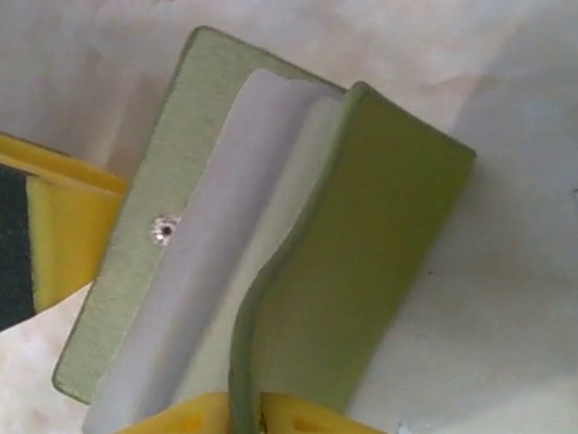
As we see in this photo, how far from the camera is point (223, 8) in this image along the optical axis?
8.54 inches

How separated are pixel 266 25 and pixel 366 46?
0.038 metres

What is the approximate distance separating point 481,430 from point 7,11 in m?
0.265

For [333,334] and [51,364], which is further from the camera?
[51,364]

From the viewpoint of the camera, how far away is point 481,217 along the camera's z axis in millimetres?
170

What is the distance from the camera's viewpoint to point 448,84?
17.7 cm

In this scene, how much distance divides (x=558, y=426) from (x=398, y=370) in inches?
1.62

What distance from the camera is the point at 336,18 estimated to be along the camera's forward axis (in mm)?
195

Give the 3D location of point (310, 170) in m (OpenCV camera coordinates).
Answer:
(0.004, -0.010, 0.132)

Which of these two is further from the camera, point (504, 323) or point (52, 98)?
point (52, 98)

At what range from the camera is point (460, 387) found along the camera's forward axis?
16.9cm

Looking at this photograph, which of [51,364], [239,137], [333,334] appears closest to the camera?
[239,137]

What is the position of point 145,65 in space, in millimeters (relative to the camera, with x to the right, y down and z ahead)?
(-56, -59, 233)

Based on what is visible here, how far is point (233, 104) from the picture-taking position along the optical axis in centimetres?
13.7

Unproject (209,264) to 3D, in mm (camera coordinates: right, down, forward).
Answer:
(-17, 10, 131)

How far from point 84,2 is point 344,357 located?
18.7cm

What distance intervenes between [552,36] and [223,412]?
133mm

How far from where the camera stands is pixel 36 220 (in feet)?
0.485

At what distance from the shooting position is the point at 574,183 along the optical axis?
160 millimetres

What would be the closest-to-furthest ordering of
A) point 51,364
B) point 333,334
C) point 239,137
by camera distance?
point 239,137
point 333,334
point 51,364

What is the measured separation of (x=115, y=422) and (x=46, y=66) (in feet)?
0.599

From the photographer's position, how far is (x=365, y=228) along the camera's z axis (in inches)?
5.63

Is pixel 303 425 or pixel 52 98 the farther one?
pixel 52 98
